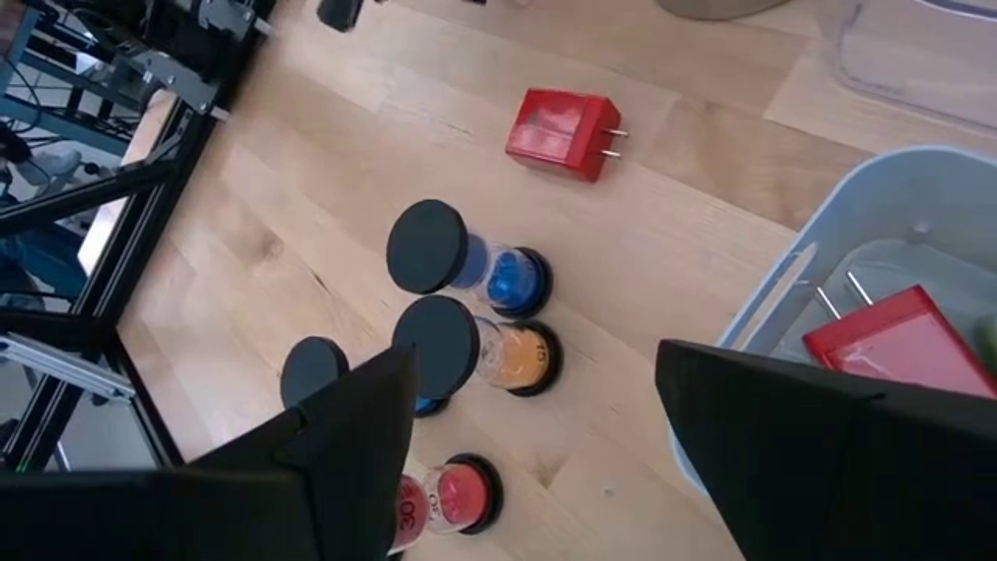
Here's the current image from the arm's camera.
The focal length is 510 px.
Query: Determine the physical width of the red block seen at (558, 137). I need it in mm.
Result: 61
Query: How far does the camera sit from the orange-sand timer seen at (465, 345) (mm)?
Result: 218
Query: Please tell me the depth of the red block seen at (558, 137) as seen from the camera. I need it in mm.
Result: 297
